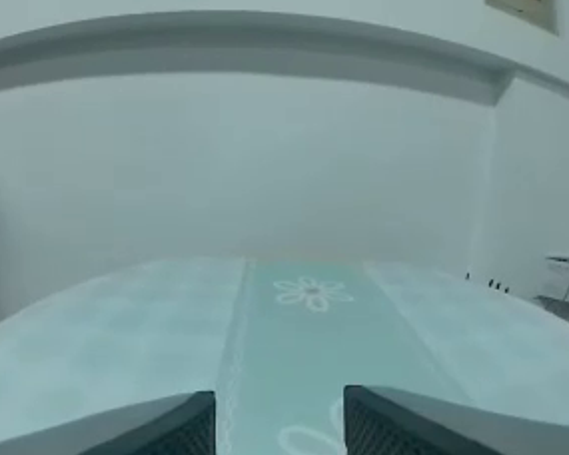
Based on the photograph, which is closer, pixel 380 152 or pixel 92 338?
pixel 92 338

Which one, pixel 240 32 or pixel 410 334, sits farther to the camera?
pixel 240 32

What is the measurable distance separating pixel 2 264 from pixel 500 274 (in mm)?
2228

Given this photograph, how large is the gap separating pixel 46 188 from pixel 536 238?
81.62 inches

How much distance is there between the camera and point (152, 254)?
3.585ft

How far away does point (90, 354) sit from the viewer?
0.31 meters

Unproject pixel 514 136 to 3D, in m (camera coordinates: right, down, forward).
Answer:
(0.926, -0.378, 1.037)

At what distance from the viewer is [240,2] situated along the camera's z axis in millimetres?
807

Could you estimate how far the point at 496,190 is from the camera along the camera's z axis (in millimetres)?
1119

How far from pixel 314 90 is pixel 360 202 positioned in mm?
441

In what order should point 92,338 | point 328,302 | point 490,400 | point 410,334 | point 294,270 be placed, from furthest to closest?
point 294,270 → point 328,302 → point 410,334 → point 92,338 → point 490,400

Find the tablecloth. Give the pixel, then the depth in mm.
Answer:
(112, 322), 392 mm

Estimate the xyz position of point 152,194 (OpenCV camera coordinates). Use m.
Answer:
(-0.484, -0.126, 1.051)

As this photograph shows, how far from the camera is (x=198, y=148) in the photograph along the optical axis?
1.03 meters

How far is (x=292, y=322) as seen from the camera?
1.419ft

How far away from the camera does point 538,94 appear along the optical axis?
3.209 feet

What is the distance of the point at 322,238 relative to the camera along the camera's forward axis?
1133 millimetres

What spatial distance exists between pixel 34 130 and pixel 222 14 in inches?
33.25
